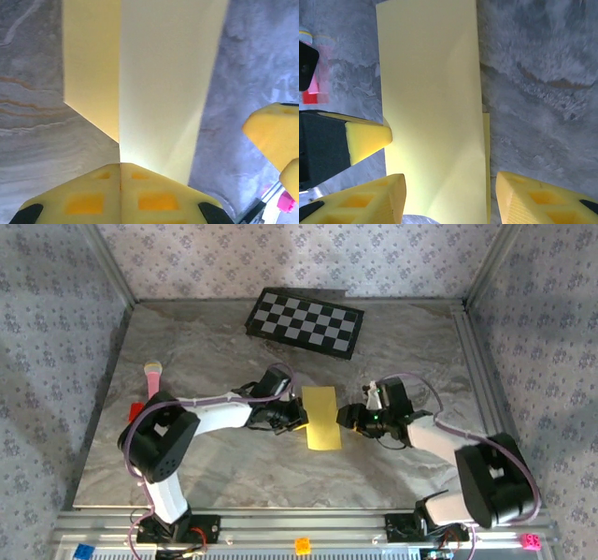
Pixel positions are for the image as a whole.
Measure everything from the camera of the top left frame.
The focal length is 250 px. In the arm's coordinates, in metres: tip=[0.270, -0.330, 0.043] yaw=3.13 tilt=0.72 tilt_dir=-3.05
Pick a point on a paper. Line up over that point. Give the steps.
Paper: pixel (162, 45)
Spot straight below the gripper: (76, 143)
Gap right in the image ≈ 0.048 m
Gap up in the image ≈ 0.039 m
Image right, in the arm's axes = (cos(yaw), sin(yaw)) = (cos(3.13), sin(3.13)) = (-1.000, 0.012)
Image up, in the arm's axes = (-sin(yaw), cos(yaw)) = (-0.012, -1.000)
Move = gap right × image right + gap up × image up = 0.048 × (-1.000, 0.012) + 0.039 × (-0.012, -1.000) = (-0.048, -0.038) m
Target = tip + move = (0.270, -0.330) + (-0.048, -0.038) = (0.222, -0.368) m
Length of the move = √((-0.048)² + (-0.038)²) = 0.061 m
Lined up already (within 0.02 m)? 0.061 ≥ 0.02, so no
